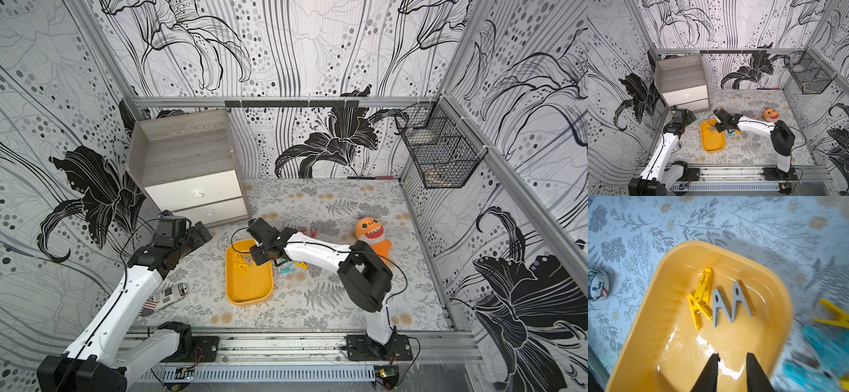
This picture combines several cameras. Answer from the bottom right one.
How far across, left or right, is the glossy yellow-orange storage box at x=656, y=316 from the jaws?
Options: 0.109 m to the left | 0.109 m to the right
0.109 m to the left

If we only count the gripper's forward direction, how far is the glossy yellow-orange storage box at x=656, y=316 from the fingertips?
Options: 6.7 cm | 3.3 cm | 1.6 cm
6.7 cm

